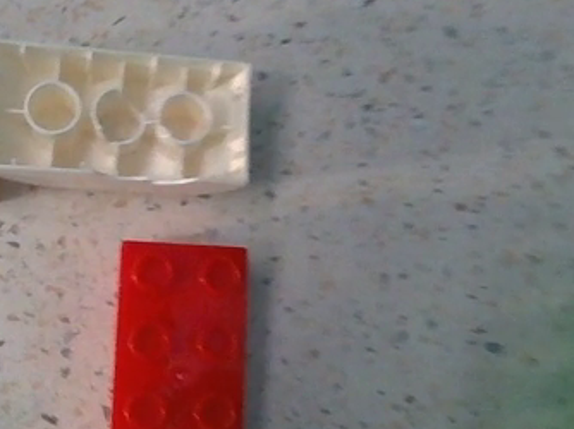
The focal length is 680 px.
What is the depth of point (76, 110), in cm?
16.2
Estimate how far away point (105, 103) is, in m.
0.164
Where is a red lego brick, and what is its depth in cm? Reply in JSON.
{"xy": [179, 388], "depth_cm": 15.7}
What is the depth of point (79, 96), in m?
0.164
